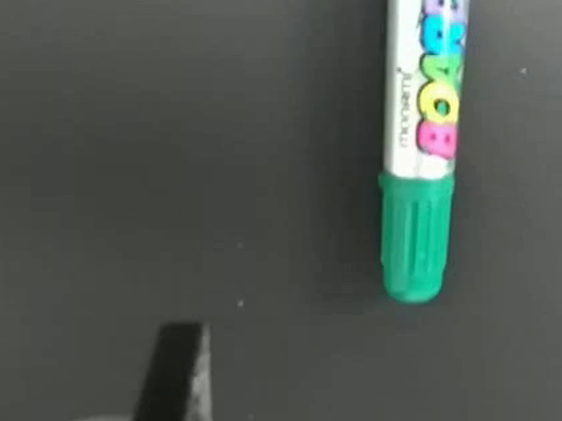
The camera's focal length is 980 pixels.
Euclidean distance the green marker near (433, 11) to the point at (231, 254): 8cm
the point at (550, 346) observed depth: 27cm
viewer distance to the green marker near (433, 11): 22cm
estimated depth of the point at (175, 158): 25cm
